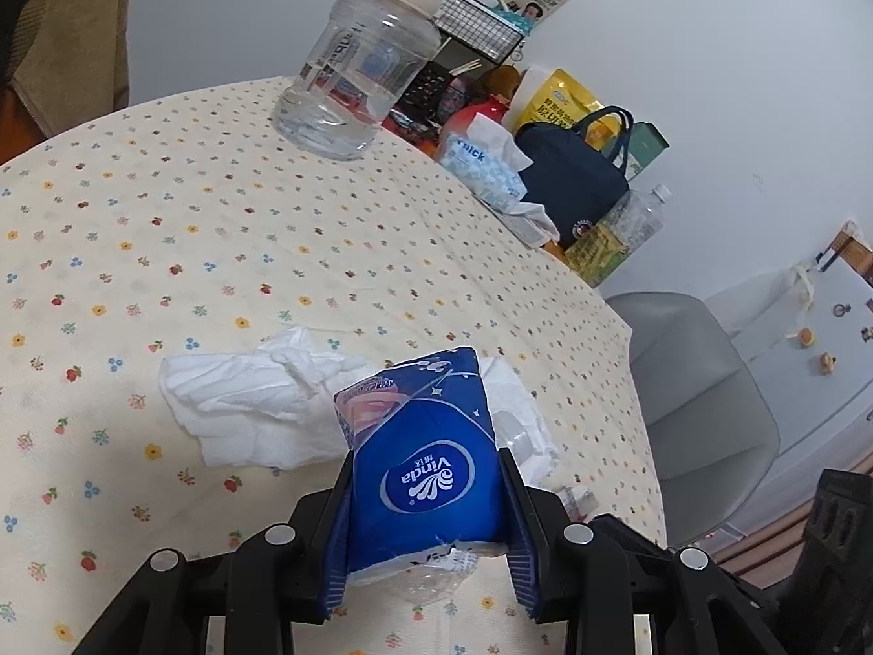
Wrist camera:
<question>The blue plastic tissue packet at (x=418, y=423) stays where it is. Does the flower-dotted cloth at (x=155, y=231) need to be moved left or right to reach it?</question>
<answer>right</answer>
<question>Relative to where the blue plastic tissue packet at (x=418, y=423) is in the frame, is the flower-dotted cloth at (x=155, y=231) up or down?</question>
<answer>up</answer>
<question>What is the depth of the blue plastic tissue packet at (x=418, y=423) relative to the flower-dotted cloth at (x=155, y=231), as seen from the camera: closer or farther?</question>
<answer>closer</answer>
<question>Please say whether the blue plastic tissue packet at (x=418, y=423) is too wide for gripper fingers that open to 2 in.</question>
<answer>no</answer>
